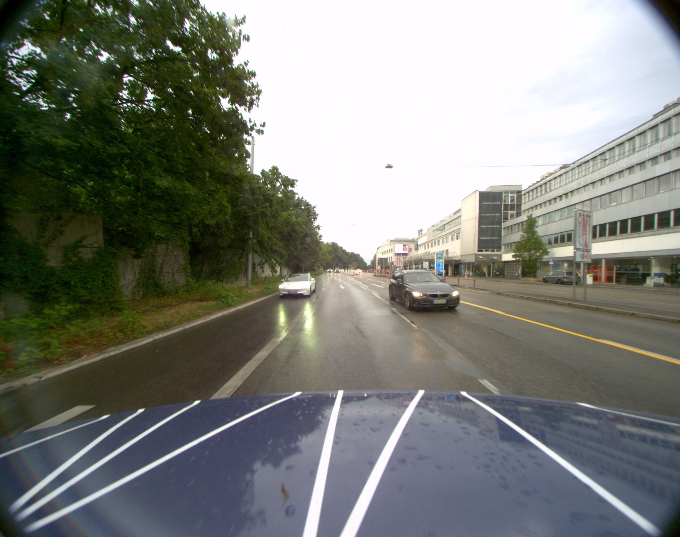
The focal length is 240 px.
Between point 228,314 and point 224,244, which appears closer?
point 228,314

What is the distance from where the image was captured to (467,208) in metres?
57.3

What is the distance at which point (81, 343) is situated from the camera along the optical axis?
5.45m

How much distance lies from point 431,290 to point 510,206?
183ft

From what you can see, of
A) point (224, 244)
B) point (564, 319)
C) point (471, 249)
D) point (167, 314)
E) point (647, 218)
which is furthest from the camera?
point (471, 249)

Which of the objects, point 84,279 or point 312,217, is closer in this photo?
point 84,279

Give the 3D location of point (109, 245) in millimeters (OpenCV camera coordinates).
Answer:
(-9031, -1010, 9282)

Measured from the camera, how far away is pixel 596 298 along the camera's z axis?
12.8 m

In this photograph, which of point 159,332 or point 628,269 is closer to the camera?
point 159,332

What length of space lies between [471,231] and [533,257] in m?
20.3

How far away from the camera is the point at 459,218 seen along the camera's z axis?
62.9m

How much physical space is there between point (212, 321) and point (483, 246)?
56.9 metres

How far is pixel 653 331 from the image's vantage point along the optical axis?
600 cm

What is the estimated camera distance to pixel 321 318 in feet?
27.6

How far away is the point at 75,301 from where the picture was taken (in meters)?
6.61

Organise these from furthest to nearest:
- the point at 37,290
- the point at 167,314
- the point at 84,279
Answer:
the point at 167,314 → the point at 84,279 → the point at 37,290

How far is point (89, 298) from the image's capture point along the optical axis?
695 cm

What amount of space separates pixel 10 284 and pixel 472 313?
13.2m

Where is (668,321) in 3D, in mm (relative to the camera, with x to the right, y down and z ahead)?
(8950, 1380, 6523)

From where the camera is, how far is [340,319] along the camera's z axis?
793 cm

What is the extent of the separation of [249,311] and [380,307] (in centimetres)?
572

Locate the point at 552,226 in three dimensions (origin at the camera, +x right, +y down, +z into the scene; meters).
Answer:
(32.45, -6.82, 36.63)

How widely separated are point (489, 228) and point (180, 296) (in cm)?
5755
